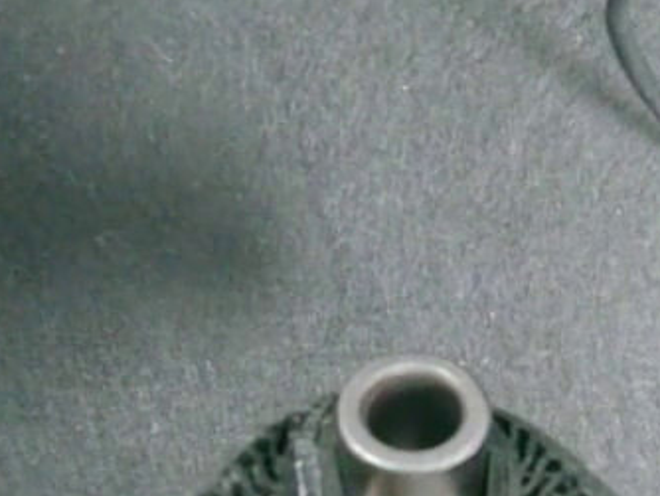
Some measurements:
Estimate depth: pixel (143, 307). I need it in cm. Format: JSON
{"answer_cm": 20.3}
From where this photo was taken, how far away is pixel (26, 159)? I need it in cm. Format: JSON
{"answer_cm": 20.3}
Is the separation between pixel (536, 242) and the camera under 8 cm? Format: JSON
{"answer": false}
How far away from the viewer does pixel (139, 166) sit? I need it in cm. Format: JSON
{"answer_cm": 19.9}
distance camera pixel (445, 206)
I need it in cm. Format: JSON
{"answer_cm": 18.6}
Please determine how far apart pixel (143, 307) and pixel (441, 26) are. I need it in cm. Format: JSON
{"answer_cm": 8.8}
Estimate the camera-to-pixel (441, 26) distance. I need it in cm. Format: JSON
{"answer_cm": 18.1}
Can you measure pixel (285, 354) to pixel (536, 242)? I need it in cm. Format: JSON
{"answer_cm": 6.0}
